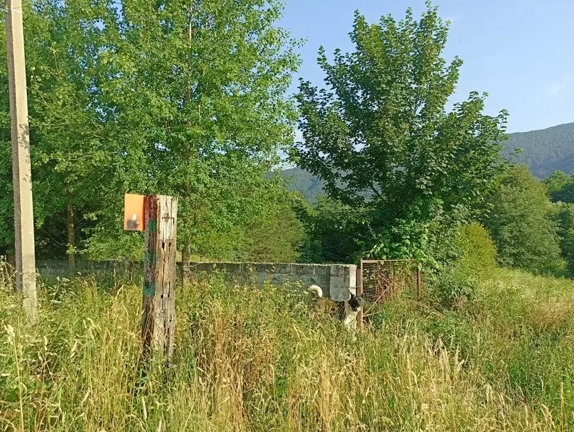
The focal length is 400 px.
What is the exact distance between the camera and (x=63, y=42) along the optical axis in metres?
8.90

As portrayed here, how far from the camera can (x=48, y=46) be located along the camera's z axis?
30.0 ft

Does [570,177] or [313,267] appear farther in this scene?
[570,177]

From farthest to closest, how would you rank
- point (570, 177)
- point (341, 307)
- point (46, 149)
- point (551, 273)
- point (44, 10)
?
point (570, 177), point (551, 273), point (44, 10), point (46, 149), point (341, 307)

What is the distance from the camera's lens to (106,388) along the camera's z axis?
2.65 metres

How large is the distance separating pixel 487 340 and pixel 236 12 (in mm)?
7093

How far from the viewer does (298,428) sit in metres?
2.71

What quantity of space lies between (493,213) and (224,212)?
3536 centimetres

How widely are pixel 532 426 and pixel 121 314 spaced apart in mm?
3280

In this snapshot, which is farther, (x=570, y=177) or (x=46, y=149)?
(x=570, y=177)

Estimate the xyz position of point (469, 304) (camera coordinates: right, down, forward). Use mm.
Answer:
(3742, 1808, 8162)

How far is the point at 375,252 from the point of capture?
981 cm

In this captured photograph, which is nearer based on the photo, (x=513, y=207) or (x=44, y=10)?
(x=44, y=10)

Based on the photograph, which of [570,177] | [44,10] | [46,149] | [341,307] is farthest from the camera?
[570,177]

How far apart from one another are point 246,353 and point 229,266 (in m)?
4.38

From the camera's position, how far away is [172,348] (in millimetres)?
3391

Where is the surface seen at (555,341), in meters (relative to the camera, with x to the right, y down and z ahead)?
(3.93, 1.83, 5.85)

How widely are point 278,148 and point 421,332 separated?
15.6ft

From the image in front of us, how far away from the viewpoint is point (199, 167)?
273 inches

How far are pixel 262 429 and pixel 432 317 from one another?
4.62 meters

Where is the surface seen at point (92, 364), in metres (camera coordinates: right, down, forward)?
(-1.39, 1.06, 2.79)

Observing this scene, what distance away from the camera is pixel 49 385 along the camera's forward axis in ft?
8.10

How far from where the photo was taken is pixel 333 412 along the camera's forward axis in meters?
2.70
